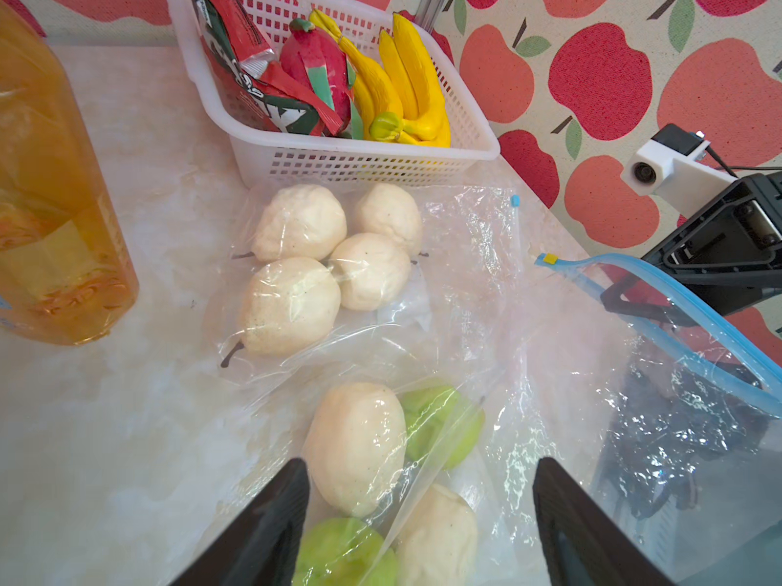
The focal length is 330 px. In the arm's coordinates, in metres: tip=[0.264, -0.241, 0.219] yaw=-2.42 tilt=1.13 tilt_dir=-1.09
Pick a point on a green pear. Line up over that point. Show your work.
Green pear: pixel (340, 546)
Spot straight below the gripper: (301, 509)
Offset right in the image: about 0.020 m
Offset up in the image: about -0.021 m
Image right, in the arm's axes = (cos(yaw), sin(yaw)) = (cos(-2.42), sin(-2.42)) = (-0.751, -0.661)
Image up, in the arm's axes = (-sin(yaw), cos(yaw)) = (0.661, -0.751)
Move = offset right * image right + offset up * image up = 0.020 * (-0.751, -0.661) + (-0.021) * (0.661, -0.751) = (-0.029, 0.003) m
New position = tip + move = (0.264, -0.241) + (-0.029, 0.003) = (0.235, -0.238) m
Distance to move = sqrt((-0.029)^2 + 0.003^2) = 0.029 m
Already lined up (within 0.02 m)? 0.029 >= 0.02, so no
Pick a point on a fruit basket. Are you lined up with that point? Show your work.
Fruit basket: pixel (301, 149)
Spot straight below the gripper: (301, 509)
Offset right in the image: about -0.068 m
Offset up in the image: about 0.259 m
Image right, in the arm's axes = (cos(yaw), sin(yaw)) = (cos(-2.42), sin(-2.42)) = (-0.751, -0.661)
Image up, in the arm's axes = (-sin(yaw), cos(yaw)) = (0.661, -0.751)
Move = offset right * image right + offset up * image up = -0.068 * (-0.751, -0.661) + 0.259 * (0.661, -0.751) = (0.222, -0.150) m
New position = tip + move = (0.264, -0.241) + (0.222, -0.150) = (0.486, -0.391) m
Distance to move = sqrt(0.222^2 + (-0.150)^2) = 0.268 m
Lined up (within 0.02 m)? 0.268 >= 0.02, so no
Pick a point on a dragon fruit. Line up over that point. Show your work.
Dragon fruit: pixel (314, 62)
Spot straight below the gripper: (301, 509)
Offset right in the image: about -0.083 m (as if seen from straight overhead; perspective puts the point's pixel right of the landing spot)
Offset up in the image: about 0.398 m
Image right, in the arm's axes = (cos(yaw), sin(yaw)) = (cos(-2.42), sin(-2.42)) = (-0.751, -0.661)
Image up, in the arm's axes = (-sin(yaw), cos(yaw)) = (0.661, -0.751)
Move = offset right * image right + offset up * image up = -0.083 * (-0.751, -0.661) + 0.398 * (0.661, -0.751) = (0.325, -0.244) m
New position = tip + move = (0.264, -0.241) + (0.325, -0.244) = (0.589, -0.485) m
Distance to move = sqrt(0.325^2 + (-0.244)^2) = 0.406 m
Already lined up (within 0.02 m)? 0.406 >= 0.02, so no
